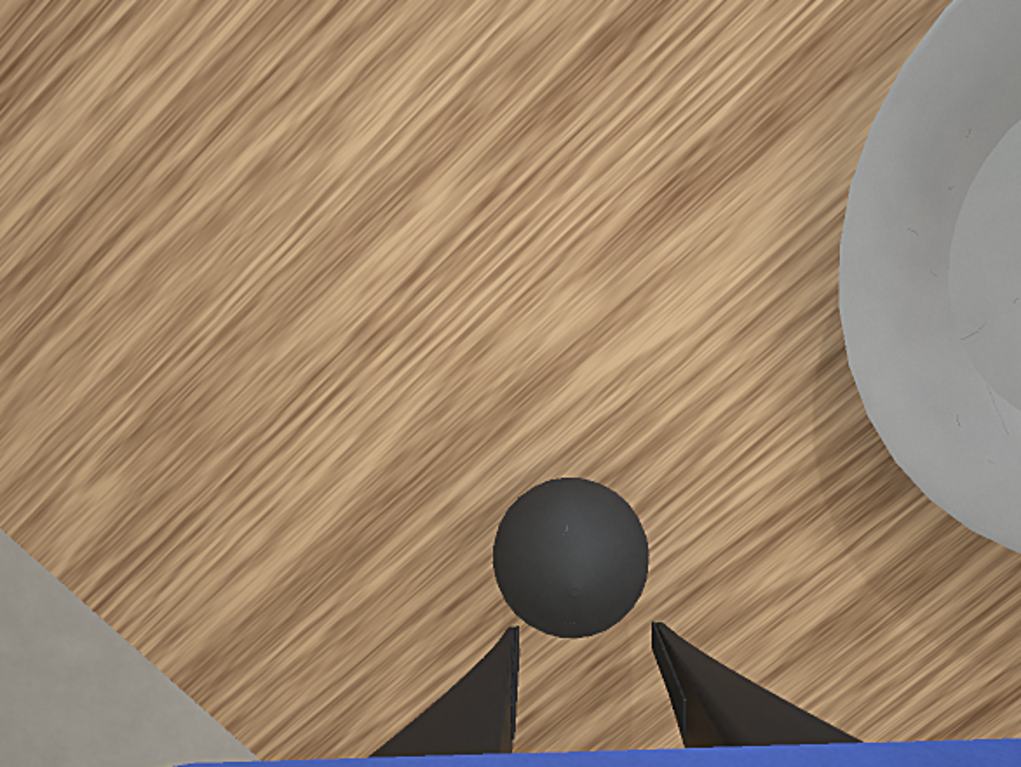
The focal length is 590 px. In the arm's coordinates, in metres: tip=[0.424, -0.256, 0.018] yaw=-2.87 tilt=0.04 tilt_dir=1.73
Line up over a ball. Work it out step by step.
Ball: pixel (570, 558)
Where the gripper would land: (577, 576)
Error right in the picture ≈ -0.002 m
Error up in the picture ≈ 0.006 m
Picture right, in the arm's axes = (cos(yaw), sin(yaw)) = (cos(-2.87), sin(-2.87)) = (-0.963, -0.268)
Picture up, in the arm's axes = (-sin(yaw), cos(yaw)) = (0.268, -0.963)
Move = error right · picture right + error up · picture up = -0.002 · (-0.963, -0.268) + 0.006 · (0.268, -0.963) = (0.004, -0.005) m
New position = tip + move = (0.424, -0.256) + (0.004, -0.005) = (0.428, -0.261) m
Distance to move = √(0.004² + (-0.005)²) = 0.006 m
Lined up before moving (within 0.02 m)? 0.006 < 0.02, so yes
